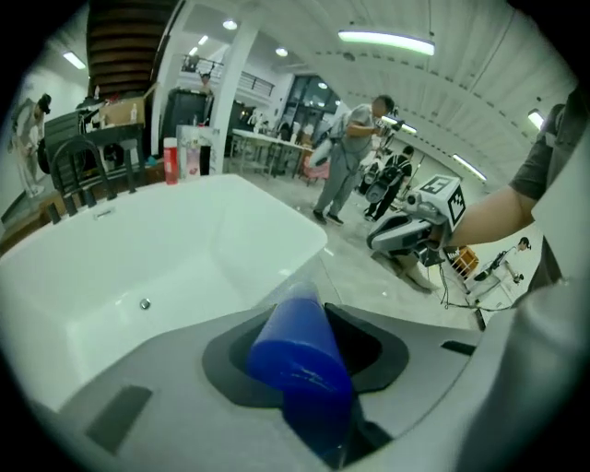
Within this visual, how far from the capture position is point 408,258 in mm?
1407

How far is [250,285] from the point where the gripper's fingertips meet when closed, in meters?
0.708

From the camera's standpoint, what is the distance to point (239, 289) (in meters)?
0.716

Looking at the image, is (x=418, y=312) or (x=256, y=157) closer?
(x=418, y=312)

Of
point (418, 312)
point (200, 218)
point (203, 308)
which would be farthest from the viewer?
point (418, 312)

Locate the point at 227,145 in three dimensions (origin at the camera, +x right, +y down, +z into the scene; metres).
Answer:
(-1.279, -1.609, 2.045)

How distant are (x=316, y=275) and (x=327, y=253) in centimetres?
36.3

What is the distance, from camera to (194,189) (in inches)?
23.05

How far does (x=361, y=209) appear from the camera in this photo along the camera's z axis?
10.301ft

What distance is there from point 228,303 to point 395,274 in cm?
181.1

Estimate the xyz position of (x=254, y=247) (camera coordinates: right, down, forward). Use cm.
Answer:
(-23.7, 6.1, 71.7)

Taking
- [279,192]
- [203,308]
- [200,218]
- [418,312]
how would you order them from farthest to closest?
[279,192] → [418,312] → [200,218] → [203,308]

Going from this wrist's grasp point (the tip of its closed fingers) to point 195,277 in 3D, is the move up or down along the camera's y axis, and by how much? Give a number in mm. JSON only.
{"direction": "down", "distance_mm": 186}

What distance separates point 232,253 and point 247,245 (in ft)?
0.421

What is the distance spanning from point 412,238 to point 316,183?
3.806m

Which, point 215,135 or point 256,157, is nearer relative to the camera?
point 215,135

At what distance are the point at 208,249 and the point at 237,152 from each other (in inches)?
85.62

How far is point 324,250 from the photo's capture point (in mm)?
1465

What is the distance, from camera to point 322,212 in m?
2.072

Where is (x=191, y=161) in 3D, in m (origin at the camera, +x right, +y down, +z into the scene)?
(-0.509, -0.350, 0.512)

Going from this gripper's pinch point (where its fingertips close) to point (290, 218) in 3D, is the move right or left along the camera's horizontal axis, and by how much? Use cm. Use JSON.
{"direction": "left", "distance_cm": 4.8}

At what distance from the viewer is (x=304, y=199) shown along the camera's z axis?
249.2 centimetres

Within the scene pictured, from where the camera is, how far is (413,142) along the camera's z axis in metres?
3.552

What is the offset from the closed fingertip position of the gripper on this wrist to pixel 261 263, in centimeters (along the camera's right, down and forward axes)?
(-20.7, 8.8, 59.2)

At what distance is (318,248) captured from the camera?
506mm

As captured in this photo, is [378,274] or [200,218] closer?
[200,218]

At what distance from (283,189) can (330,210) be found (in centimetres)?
104.0
